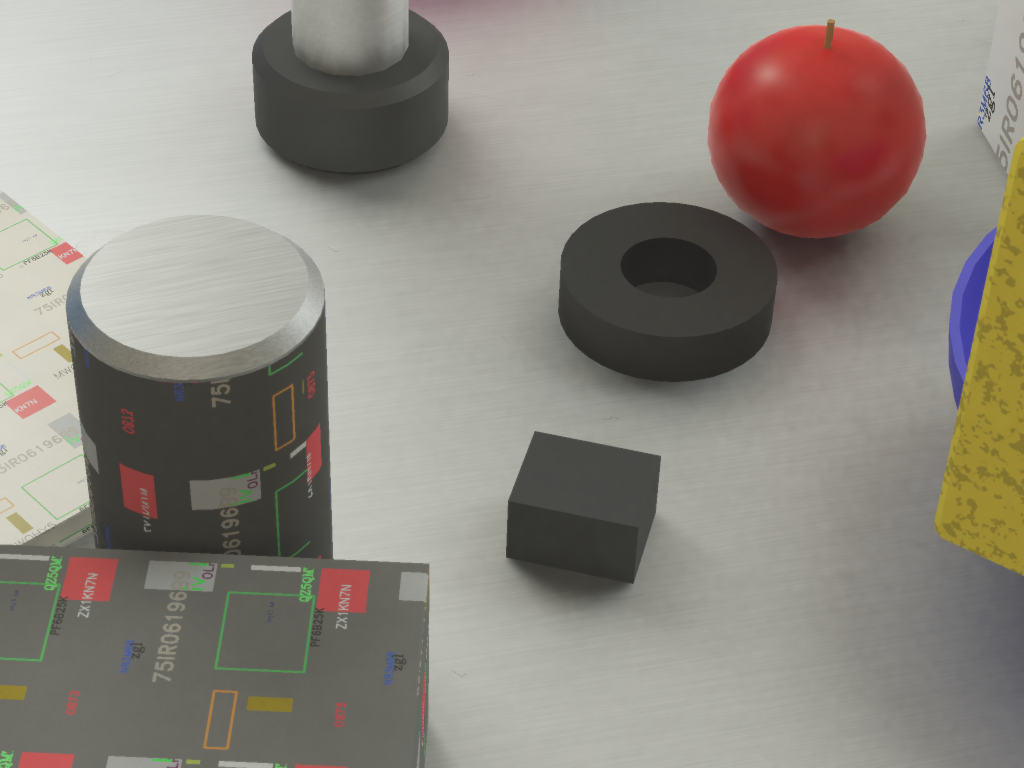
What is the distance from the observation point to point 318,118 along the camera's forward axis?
32.57 inches

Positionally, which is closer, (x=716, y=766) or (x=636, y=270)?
(x=716, y=766)

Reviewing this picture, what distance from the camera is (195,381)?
582 mm

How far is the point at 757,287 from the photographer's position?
2.540ft

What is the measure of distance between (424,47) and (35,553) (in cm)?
30.0

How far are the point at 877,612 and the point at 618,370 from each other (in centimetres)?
12.7

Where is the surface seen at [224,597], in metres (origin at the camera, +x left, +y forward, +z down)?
(0.073, 0.604, 0.055)

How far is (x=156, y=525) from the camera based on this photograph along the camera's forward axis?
0.617 metres

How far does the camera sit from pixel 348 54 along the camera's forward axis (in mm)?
826

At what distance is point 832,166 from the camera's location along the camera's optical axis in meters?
0.781

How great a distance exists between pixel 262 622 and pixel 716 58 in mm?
390

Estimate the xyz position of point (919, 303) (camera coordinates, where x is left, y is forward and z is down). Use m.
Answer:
(-0.138, 0.800, -0.027)

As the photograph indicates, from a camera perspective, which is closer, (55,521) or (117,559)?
(117,559)

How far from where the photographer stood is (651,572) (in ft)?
2.301

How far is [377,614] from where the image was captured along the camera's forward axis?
1.972ft

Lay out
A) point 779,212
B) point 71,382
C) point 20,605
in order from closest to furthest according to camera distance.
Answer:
point 20,605 < point 71,382 < point 779,212

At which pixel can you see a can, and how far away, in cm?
[203,390], 58.4 cm

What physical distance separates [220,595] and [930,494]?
24.0 cm
